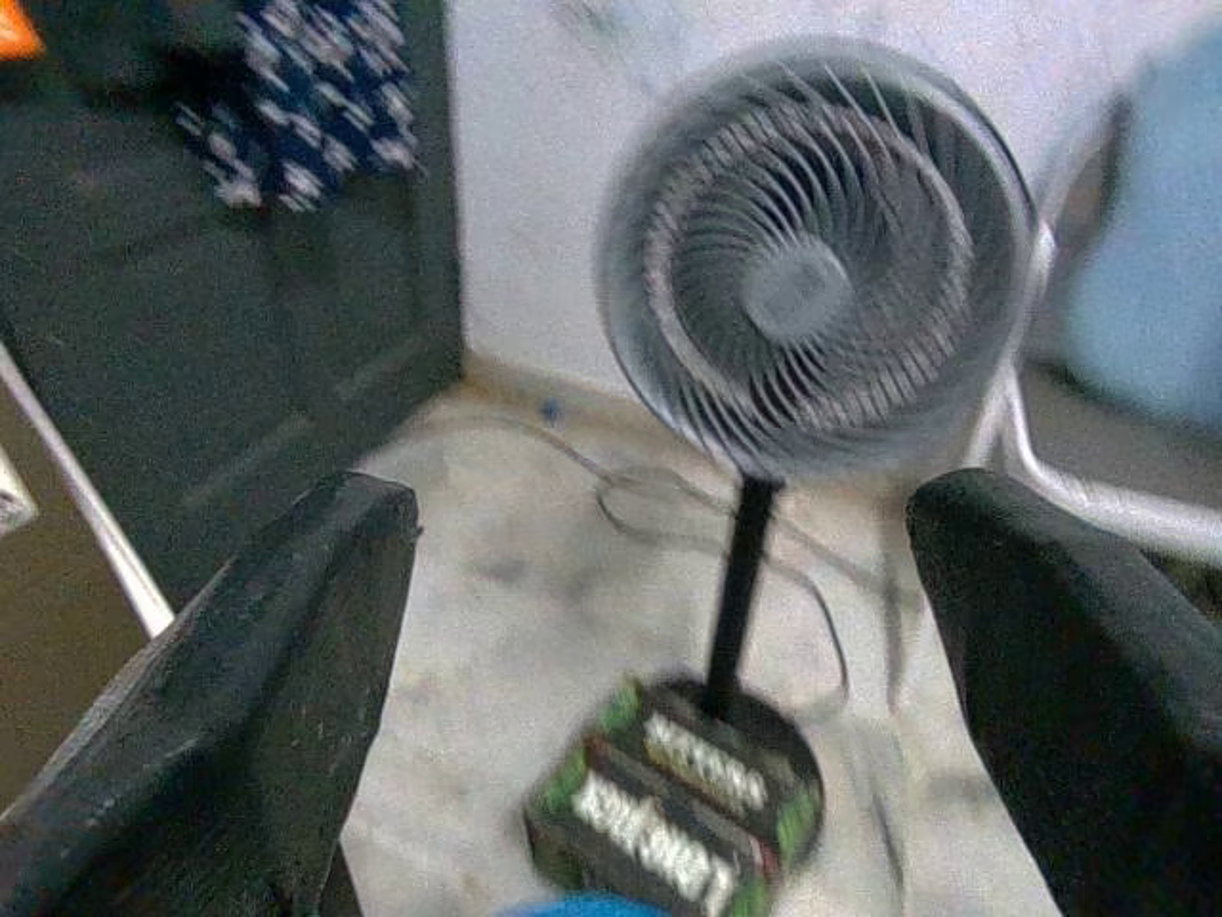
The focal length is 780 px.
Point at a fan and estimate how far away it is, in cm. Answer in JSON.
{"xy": [821, 224], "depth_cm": 45.9}
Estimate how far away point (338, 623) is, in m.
0.074
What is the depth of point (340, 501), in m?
0.086
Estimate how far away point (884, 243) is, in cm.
45.2
